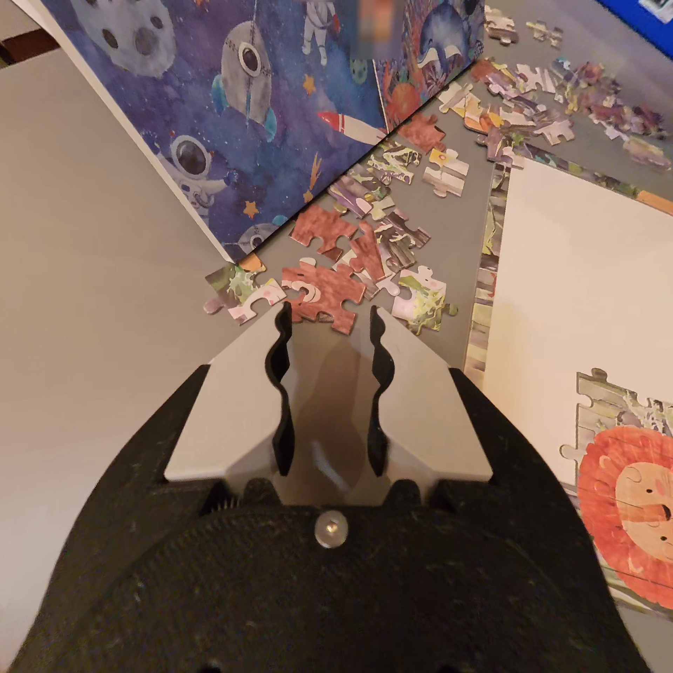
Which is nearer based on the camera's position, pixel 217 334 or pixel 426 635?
pixel 426 635

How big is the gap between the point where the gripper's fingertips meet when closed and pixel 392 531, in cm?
11.4

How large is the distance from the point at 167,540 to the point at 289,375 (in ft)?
0.341

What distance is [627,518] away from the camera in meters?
0.160

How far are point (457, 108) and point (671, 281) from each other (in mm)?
220

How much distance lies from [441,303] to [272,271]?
0.107 meters

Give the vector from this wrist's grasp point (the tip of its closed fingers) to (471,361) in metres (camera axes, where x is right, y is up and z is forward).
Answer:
(0.083, -0.030, 0.020)

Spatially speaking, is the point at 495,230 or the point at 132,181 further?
the point at 495,230

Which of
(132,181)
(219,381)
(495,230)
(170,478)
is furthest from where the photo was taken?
(495,230)

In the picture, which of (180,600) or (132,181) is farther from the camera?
(132,181)

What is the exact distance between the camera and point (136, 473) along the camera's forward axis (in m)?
0.063

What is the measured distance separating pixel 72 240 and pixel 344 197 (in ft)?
0.522

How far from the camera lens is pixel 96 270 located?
0.152 m

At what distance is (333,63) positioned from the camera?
0.162m

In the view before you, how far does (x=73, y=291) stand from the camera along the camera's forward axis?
147mm

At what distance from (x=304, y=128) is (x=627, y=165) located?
0.975ft

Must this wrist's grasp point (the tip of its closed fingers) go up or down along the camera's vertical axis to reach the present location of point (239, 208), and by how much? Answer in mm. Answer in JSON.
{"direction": "up", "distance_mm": 54}

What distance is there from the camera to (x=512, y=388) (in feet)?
0.564

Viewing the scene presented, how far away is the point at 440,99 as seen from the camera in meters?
0.238

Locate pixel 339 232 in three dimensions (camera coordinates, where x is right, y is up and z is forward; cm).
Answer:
(0.2, 6.7, 18.3)

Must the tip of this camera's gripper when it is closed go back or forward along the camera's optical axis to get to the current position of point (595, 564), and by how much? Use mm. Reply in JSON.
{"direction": "back", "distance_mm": 103}

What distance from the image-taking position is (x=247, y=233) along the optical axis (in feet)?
0.518

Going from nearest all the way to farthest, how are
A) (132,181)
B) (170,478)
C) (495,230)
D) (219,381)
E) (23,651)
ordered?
(23,651), (170,478), (219,381), (132,181), (495,230)

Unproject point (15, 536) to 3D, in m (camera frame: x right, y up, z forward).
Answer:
(-0.131, -0.082, 0.116)

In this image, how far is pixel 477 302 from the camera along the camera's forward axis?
18.6 centimetres

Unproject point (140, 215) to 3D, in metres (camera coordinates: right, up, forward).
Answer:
(-0.115, 0.071, 0.165)

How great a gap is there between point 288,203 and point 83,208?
4.54 inches
